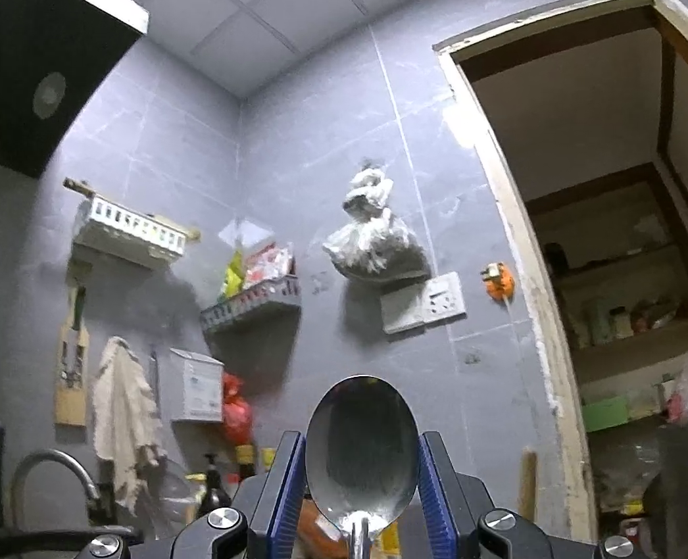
**Can you measure the metal spoon at (361, 464) to point (213, 246), in cm? Answer in JSON.**
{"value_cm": 109.9}

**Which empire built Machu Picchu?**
The Inca Empire

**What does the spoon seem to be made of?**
Shiny metal

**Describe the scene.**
A gripper holds a shiny spoon in a kitchen with grey tiled walls. Baskets, a cloth and a bulging plastic bag hang on the walls, and a curved faucet is at the lower left. On the right, a doorway opens onto cluttered shelves.

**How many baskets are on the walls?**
There are two baskets on the walls.

